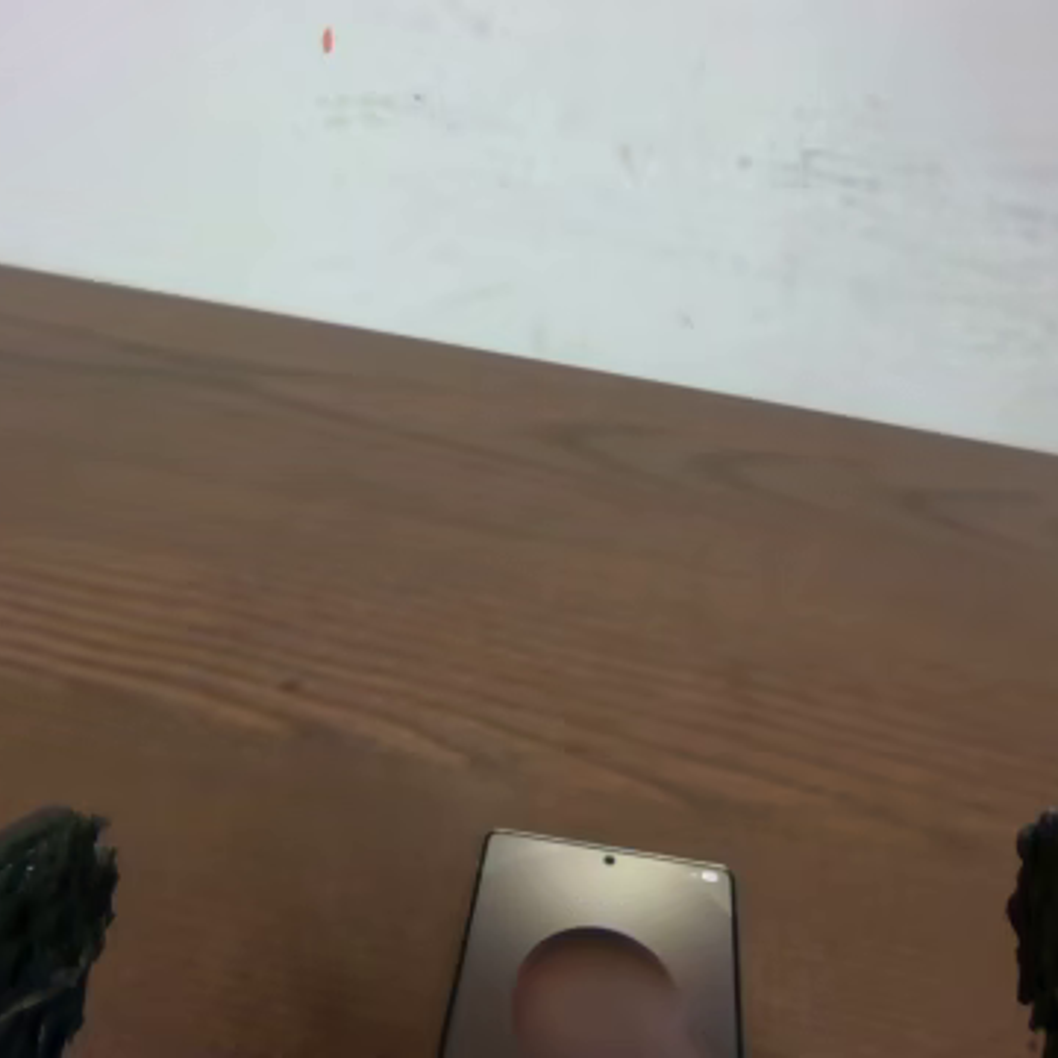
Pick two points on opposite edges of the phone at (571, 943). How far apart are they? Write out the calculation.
True size ≈ 7.5 cm
Opposite edges: (465, 943), (733, 943)
Size in the image = 733 - 465 = 268 px
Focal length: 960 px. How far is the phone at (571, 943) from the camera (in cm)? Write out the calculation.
Distance = focal length × true size / size in the image = 960 × 7.5 / 268 = 26.9 cm
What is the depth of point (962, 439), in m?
0.62
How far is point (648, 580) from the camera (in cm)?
43.2
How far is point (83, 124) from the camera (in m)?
0.57
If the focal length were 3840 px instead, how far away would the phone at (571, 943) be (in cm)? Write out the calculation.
Distance = focal length × true size / size in the image = 3840 × 7.5 / 268 = 107.5 cm
